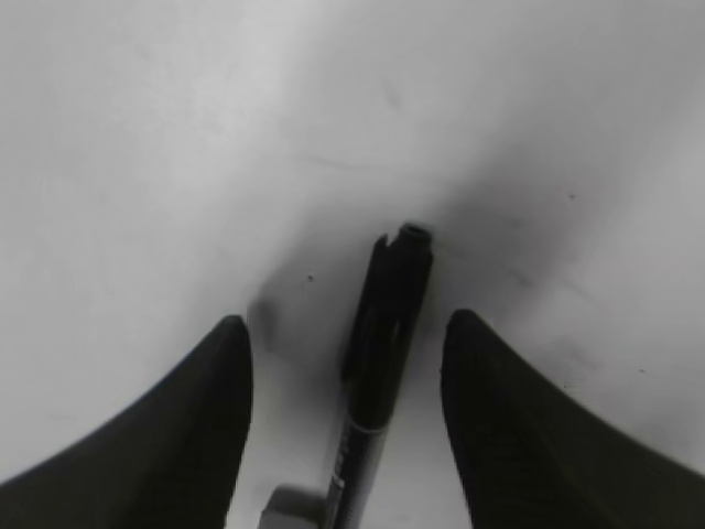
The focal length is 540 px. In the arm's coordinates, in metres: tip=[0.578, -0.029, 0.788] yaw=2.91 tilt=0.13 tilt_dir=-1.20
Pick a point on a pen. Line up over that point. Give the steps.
Pen: pixel (379, 375)
Spot straight below the gripper: (348, 358)
Gap right in the picture ≈ 0.007 m
Gap up in the picture ≈ 0.000 m
Picture right, in the arm's axes = (cos(yaw), sin(yaw)) = (cos(2.91), sin(2.91)) = (-0.973, 0.230)
Picture up, in the arm's axes = (-sin(yaw), cos(yaw)) = (-0.230, -0.973)
Move = gap right · picture right + gap up · picture up = 0.007 · (-0.973, 0.230) + 0.000 · (-0.230, -0.973) = (-0.007, 0.002) m
New position = tip + move = (0.578, -0.029) + (-0.007, 0.002) = (0.571, -0.027) m
Length of the move = √((-0.007)² + 0.002²) = 0.007 m
Already lined up (within 0.02 m)? 0.007 < 0.02, so yes
